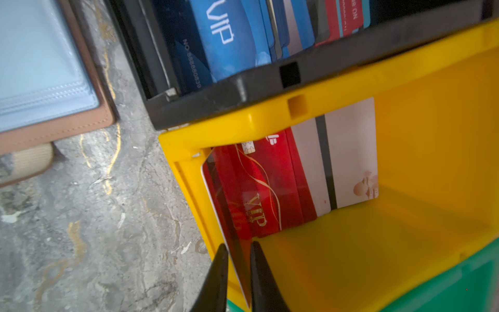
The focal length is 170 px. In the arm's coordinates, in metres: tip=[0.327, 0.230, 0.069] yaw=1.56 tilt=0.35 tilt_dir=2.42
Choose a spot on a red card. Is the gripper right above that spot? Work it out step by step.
Red card: pixel (232, 243)
Spot straight below the gripper: (235, 252)
Offset right in the picture ≈ -0.002 m
Offset up in the picture ≈ 0.009 m
Picture right, in the arm's axes = (cos(yaw), sin(yaw)) = (cos(1.56), sin(1.56)) = (0.011, 1.000)
Picture up, in the arm's axes = (-sin(yaw), cos(yaw)) = (-1.000, 0.011)
Move = offset right × picture right + offset up × picture up = -0.002 × (0.011, 1.000) + 0.009 × (-1.000, 0.011) = (-0.009, -0.002) m
Target = tip + move = (0.327, 0.230) + (-0.009, -0.002) = (0.318, 0.228) m
Length of the move = √((-0.009)² + (-0.002)²) = 0.009 m
Lined up (within 0.02 m)? 0.009 < 0.02, so yes
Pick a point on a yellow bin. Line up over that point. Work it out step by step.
Yellow bin: pixel (432, 135)
Spot straight below the gripper: (235, 252)
Offset right in the picture ≈ 0.138 m
Offset up in the picture ≈ 0.055 m
Picture right, in the arm's axes = (cos(yaw), sin(yaw)) = (cos(1.56), sin(1.56)) = (0.011, 1.000)
Picture up, in the arm's axes = (-sin(yaw), cos(yaw)) = (-1.000, 0.011)
Move = offset right × picture right + offset up × picture up = 0.138 × (0.011, 1.000) + 0.055 × (-1.000, 0.011) = (-0.053, 0.139) m
Target = tip + move = (0.327, 0.230) + (-0.053, 0.139) = (0.274, 0.369) m
Length of the move = √((-0.053)² + 0.139²) = 0.149 m
Already lined up (within 0.02 m)? 0.149 ≥ 0.02, so no
